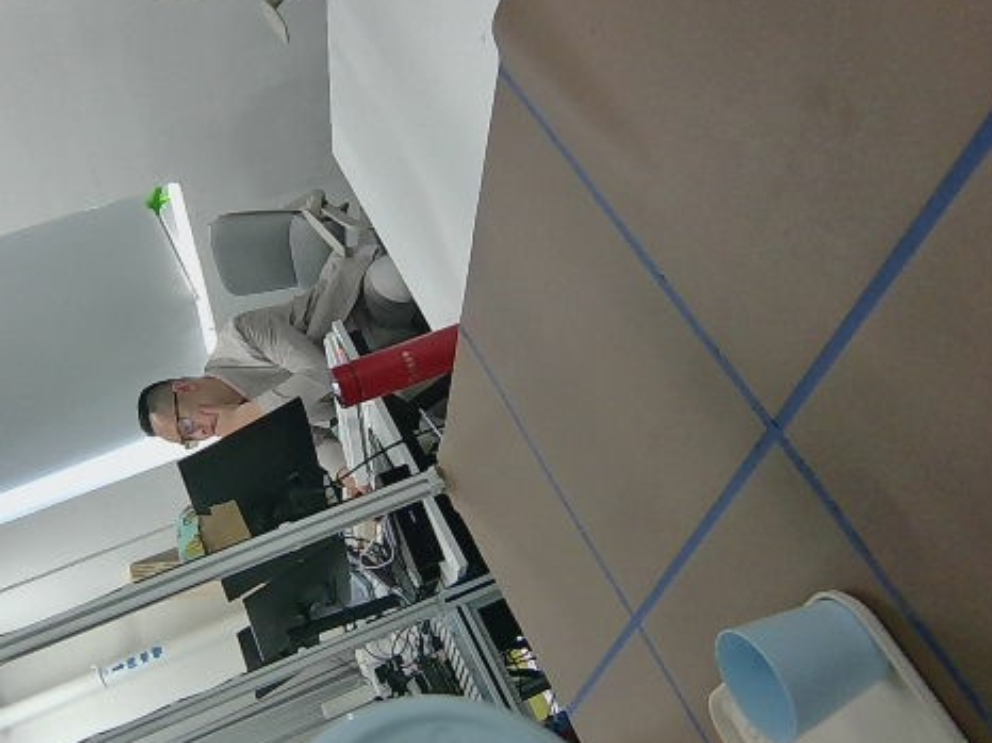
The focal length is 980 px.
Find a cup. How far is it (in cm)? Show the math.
Location: (790, 665)
Edge pixels: (735, 701), (856, 618)
Apparent span = sqrt((856 - 735)**2 + (701 - 618)**2) = 147 px
Actual span ~ 10.1 cm
Distance = focal length * actual span / apparent span = 980 * 10.1 / 147 = 67.3 cm
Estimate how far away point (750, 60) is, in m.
0.567
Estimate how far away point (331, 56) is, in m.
1.669
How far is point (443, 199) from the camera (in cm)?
140.5
